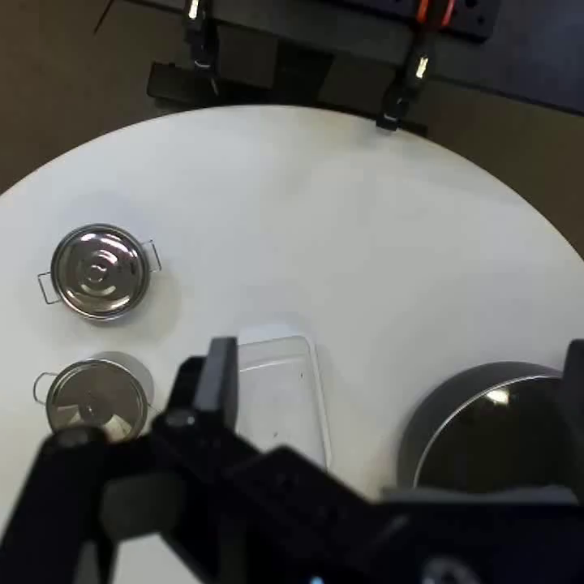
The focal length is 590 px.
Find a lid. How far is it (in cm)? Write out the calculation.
Pixel: (100, 264)
Edges: (65, 236), (134, 305)
Size in the image = sqrt((134 - 65)^2 + (305 - 236)^2) = 98 px
Physical size: about 10.2 cm
Distance from the camera = focal length * physical size / size in the image = 590 * 10.2 / 98 = 61.4 cm
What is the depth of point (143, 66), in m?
1.424
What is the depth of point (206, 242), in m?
0.657
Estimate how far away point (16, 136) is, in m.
1.435
